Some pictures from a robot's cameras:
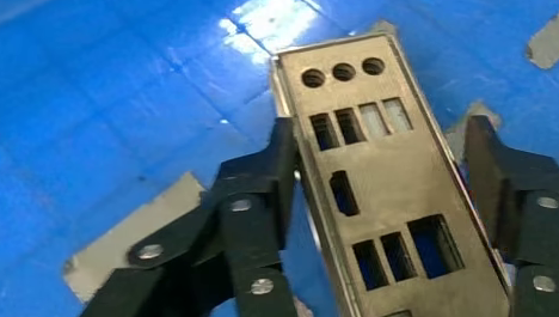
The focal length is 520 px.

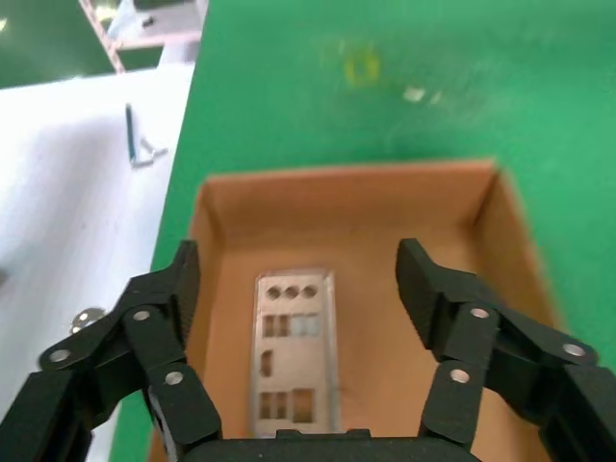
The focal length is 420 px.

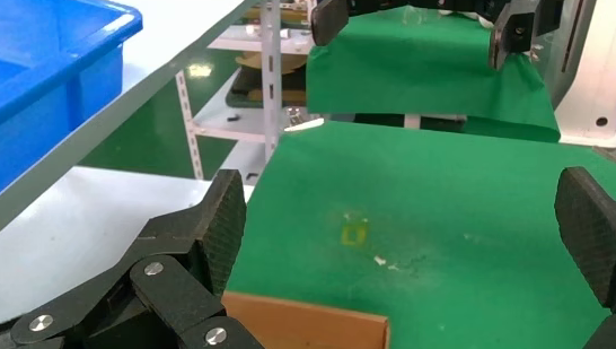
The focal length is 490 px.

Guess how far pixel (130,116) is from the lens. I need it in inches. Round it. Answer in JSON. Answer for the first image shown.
{"answer_in": 7}
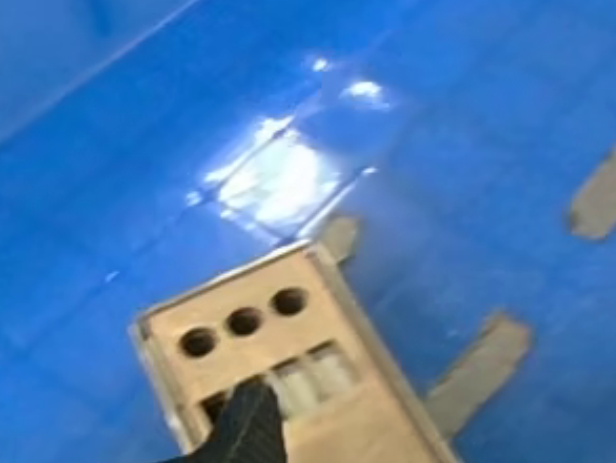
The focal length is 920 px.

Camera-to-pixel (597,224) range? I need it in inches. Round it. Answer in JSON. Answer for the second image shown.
{"answer_in": 12}
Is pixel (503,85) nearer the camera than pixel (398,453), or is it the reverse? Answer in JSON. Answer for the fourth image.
{"answer": "pixel (398,453)"}
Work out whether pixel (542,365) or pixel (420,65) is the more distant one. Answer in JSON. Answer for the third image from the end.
{"answer": "pixel (420,65)"}
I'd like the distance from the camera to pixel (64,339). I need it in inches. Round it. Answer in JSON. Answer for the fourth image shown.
{"answer_in": 9}
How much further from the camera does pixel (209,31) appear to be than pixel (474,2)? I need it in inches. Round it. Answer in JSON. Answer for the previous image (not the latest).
{"answer_in": 8}
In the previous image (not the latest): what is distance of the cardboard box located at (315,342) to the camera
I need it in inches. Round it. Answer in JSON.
{"answer_in": 22}
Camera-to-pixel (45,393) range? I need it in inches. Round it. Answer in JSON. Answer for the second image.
{"answer_in": 3}
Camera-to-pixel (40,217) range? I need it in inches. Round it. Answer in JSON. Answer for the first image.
{"answer_in": 7}
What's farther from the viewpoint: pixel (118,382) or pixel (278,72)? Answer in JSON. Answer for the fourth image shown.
{"answer": "pixel (278,72)"}
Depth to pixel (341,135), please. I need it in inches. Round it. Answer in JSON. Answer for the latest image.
{"answer_in": 10}
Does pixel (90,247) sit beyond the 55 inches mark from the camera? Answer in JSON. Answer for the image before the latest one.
{"answer": false}
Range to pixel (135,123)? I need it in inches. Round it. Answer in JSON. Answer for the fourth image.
{"answer_in": 10}
